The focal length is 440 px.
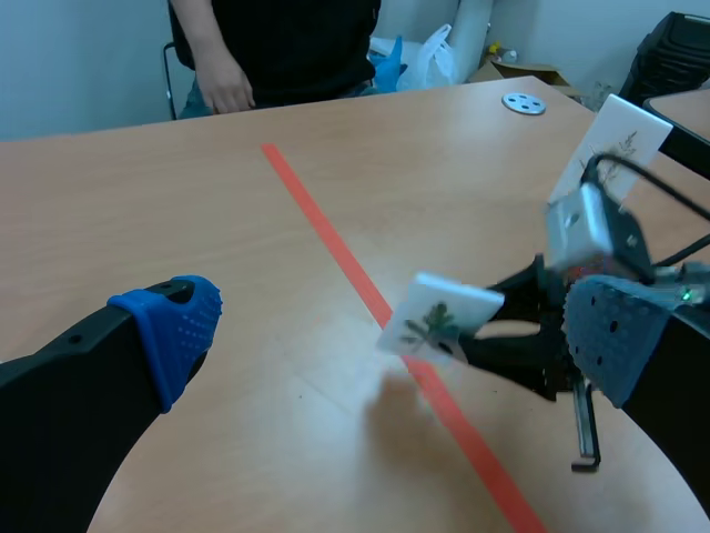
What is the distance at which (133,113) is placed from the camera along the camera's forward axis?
1.042 m

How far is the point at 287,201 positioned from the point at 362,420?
273mm

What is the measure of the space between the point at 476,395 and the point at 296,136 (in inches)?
16.72

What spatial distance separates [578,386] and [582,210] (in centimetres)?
10.0

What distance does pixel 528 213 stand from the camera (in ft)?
1.789

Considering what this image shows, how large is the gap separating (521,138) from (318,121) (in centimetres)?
31.9

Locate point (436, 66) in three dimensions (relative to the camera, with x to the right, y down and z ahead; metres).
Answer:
(0.371, -0.997, 2.070)

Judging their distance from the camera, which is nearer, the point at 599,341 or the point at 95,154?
the point at 599,341

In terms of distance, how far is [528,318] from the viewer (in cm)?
30.6

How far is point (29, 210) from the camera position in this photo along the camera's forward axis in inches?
17.47

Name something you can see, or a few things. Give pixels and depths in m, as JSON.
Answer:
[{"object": "leaf card", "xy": [438, 322], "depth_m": 0.286}]

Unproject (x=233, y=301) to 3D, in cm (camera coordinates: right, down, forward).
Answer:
(-11.4, 2.4, 39.6)

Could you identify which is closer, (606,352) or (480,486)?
(606,352)

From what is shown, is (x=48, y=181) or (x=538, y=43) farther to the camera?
(x=538, y=43)

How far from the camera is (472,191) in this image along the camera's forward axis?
22.19 inches

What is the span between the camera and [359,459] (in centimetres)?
31.3

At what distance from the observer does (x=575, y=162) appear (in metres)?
0.518

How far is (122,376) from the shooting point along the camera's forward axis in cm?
8.3
